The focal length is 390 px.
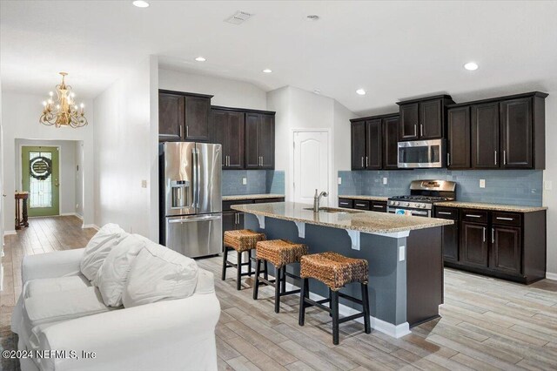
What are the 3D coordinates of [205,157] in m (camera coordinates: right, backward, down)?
(-1.09, -5.86, -0.42)

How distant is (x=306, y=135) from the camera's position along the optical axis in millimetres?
7008

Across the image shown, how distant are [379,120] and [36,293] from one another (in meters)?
5.59

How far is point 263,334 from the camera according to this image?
3.22m

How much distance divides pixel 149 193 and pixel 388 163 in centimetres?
386

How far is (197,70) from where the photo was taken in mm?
6277

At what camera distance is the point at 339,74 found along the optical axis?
588 cm

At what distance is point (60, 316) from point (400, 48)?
4408 mm

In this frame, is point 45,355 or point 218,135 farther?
point 218,135

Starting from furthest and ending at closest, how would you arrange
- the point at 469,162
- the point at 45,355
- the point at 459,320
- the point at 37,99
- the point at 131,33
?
the point at 37,99
the point at 469,162
the point at 131,33
the point at 459,320
the point at 45,355

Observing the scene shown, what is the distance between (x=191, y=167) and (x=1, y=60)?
319cm

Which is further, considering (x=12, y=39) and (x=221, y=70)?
(x=221, y=70)

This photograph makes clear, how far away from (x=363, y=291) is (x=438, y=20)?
2.84 metres

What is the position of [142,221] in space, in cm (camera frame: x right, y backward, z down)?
(-204, -585, 54)

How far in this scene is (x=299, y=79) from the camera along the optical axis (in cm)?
641

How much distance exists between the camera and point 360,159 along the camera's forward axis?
278 inches

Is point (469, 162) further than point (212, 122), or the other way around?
point (212, 122)

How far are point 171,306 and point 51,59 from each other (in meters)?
5.11

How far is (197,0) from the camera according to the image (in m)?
3.66

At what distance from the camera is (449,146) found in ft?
18.5

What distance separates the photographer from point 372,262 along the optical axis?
132 inches

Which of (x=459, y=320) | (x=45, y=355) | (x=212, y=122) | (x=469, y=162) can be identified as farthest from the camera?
(x=212, y=122)

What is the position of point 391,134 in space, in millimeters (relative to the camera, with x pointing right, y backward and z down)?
(1890, -6551, -854)
